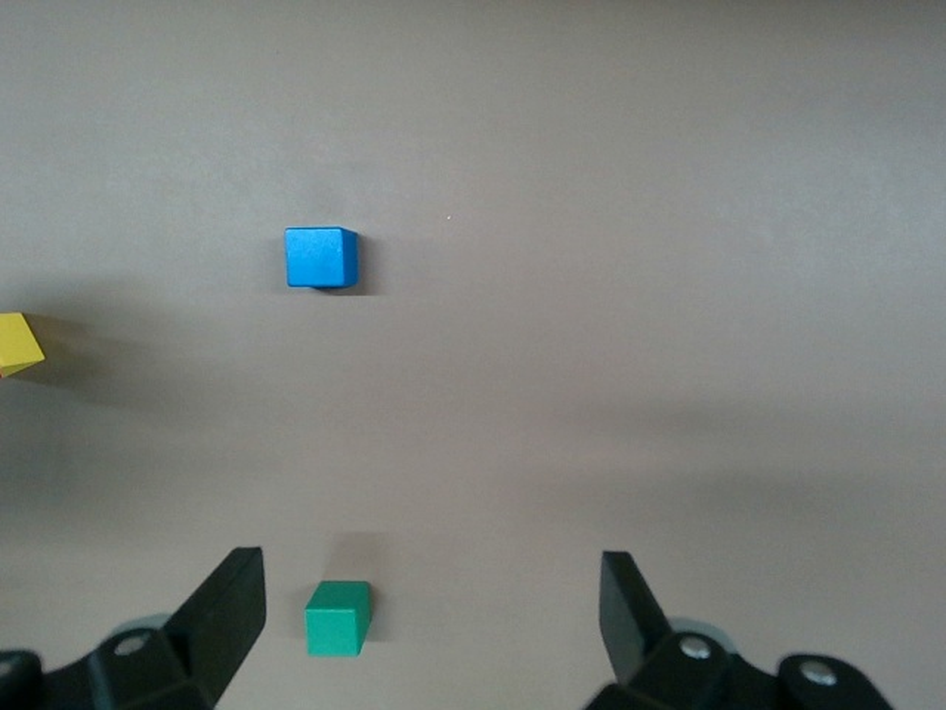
the blue block at (320, 252) relative to gripper ... Left 11.7 centimetres; up 11.0 centimetres; forward 32.9 centimetres
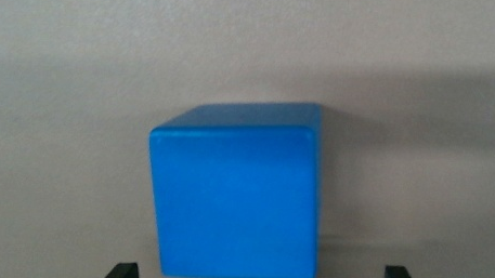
the blue block at (237, 166) relative to gripper ... Left 0.6 centimetres; up 5.2 centimetres; back 3.7 centimetres
